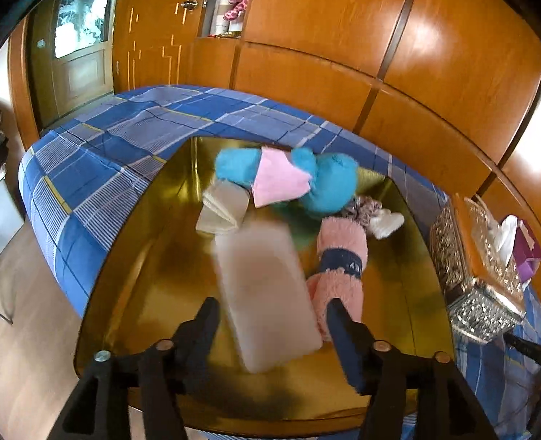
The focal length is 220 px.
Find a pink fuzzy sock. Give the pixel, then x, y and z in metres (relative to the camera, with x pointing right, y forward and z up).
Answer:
(341, 265), at (0.059, 0.176, -0.037)

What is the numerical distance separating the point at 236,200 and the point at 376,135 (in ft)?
1.502

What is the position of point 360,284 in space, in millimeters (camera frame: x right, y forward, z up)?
(75, 168, -52)

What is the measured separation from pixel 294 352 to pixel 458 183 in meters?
0.600

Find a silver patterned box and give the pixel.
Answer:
(465, 280)

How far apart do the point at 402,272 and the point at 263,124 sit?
36.4 centimetres

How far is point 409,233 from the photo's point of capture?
223 millimetres

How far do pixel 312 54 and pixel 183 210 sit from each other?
1.627 feet

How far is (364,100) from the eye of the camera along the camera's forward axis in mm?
454

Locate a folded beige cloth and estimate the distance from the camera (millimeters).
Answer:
(223,211), 197 millimeters

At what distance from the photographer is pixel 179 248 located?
201 millimetres

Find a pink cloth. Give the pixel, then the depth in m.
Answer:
(279, 180), 0.219 m

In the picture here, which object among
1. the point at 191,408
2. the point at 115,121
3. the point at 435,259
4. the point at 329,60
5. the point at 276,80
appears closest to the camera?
the point at 191,408

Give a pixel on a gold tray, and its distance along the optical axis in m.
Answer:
[137,280], 0.168 m

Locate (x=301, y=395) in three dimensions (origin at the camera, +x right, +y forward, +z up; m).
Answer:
(0.024, 0.129, -0.133)

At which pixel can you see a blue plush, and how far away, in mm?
[332, 178], 221 mm

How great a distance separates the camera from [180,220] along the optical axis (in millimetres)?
224

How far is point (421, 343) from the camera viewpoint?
0.153 metres

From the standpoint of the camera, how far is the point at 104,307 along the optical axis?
12.0 cm

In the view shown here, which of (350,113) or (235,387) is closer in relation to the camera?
(235,387)

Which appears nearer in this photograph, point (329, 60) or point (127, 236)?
point (127, 236)

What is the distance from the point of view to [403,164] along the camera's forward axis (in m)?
0.457

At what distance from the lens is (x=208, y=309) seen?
0.092m
